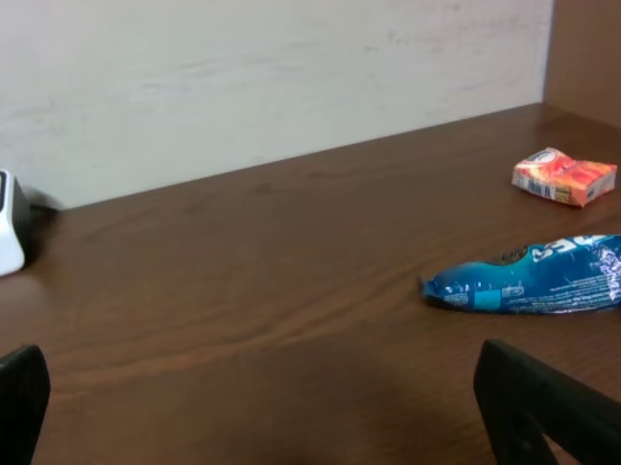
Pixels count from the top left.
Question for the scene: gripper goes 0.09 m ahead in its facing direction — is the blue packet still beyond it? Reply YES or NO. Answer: YES
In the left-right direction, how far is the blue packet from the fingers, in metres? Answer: right 0.229 m
